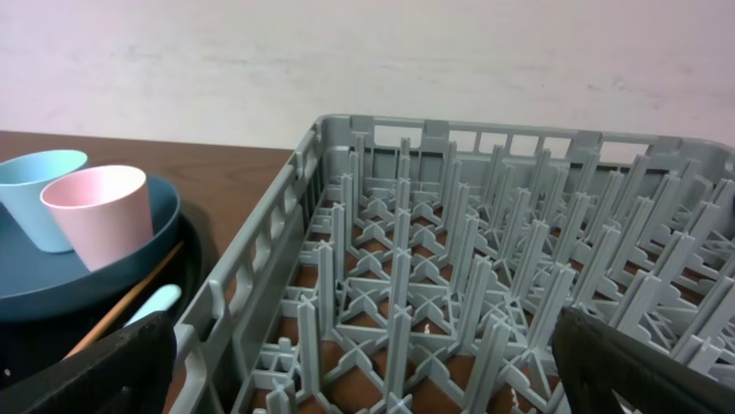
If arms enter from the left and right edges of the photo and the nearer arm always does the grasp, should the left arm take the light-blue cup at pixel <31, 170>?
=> Yes
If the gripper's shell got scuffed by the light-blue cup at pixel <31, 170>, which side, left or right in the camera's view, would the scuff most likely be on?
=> Left
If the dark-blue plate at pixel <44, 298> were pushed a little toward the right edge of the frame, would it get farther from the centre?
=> No
